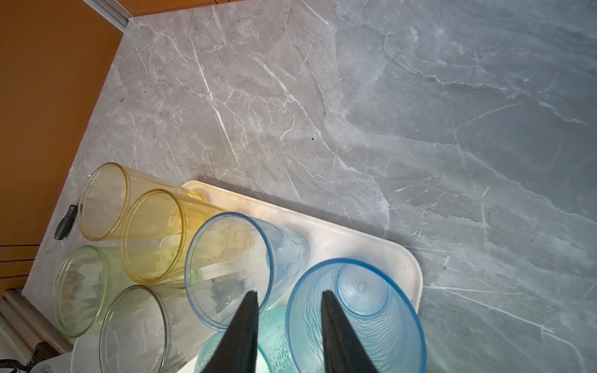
distance from camera to point (x=212, y=360): 62mm
how much farther point (x=249, y=82) is than point (x=184, y=316): 190mm
camera depth of point (x=197, y=166): 389mm
deeper of point (x=306, y=88) and point (x=125, y=248): point (x=306, y=88)
lens-to-point (x=148, y=36) distance: 525mm
